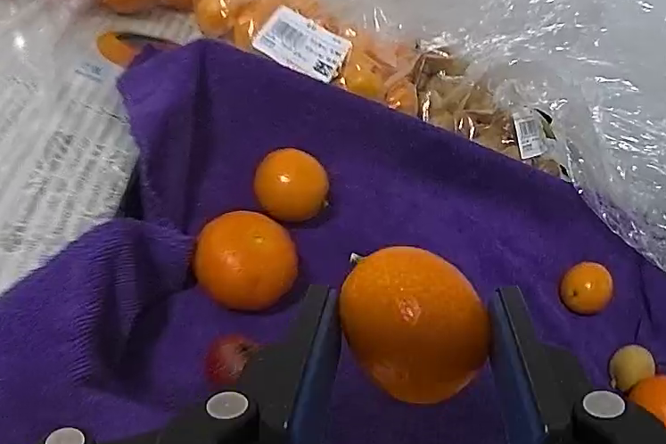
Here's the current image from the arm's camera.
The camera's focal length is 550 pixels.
**Question:** In a camera frame with z pointing forward, is the z-offset from the orange fruit at (414, 321) to the red fruit at (221, 365) positive or negative?
Options: positive | negative
**Answer:** positive

**Question:** Trading the positions of the orange fruit at (414, 321) and the red fruit at (221, 365), which of them, the orange fruit at (414, 321) or the red fruit at (221, 365), moves to the left?
Options: the red fruit | the orange fruit
**Answer:** the orange fruit

**Question:** If you were moving the red fruit at (221, 365) instead, would you move it left or right, as the camera sees it, to put it dead centre?
Options: left | right
**Answer:** right

**Question:** Suppose a laser rangefinder on the camera measures both. Which reflection returns later, the orange fruit at (414, 321) or the red fruit at (221, 365)?
Options: the orange fruit | the red fruit
**Answer:** the red fruit

